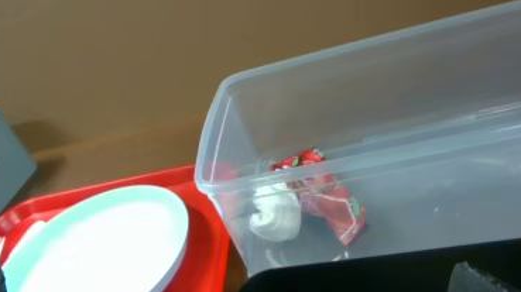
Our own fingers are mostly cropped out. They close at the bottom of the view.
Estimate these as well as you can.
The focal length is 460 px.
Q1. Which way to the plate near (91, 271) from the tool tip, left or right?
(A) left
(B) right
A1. (A) left

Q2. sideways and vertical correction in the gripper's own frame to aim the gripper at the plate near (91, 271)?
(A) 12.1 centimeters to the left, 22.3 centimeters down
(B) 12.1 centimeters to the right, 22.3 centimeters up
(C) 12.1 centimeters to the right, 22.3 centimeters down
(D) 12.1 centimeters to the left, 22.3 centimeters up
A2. (A) 12.1 centimeters to the left, 22.3 centimeters down

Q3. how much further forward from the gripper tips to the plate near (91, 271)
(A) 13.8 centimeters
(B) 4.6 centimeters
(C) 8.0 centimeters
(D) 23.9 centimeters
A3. (D) 23.9 centimeters

